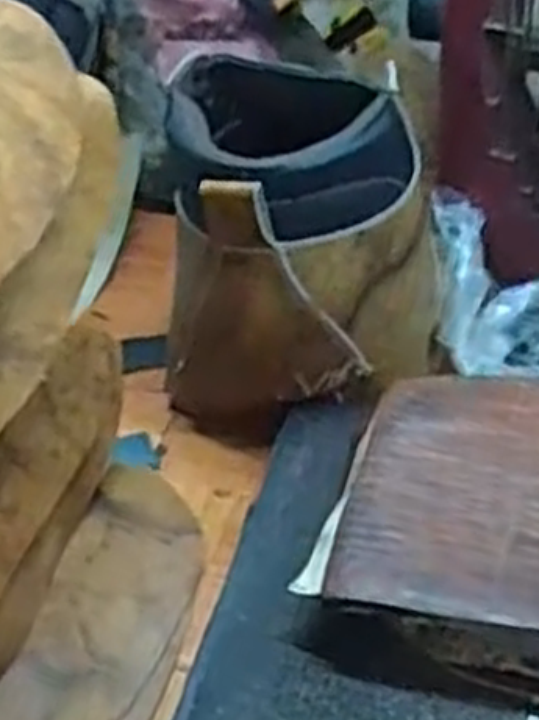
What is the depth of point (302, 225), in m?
0.558
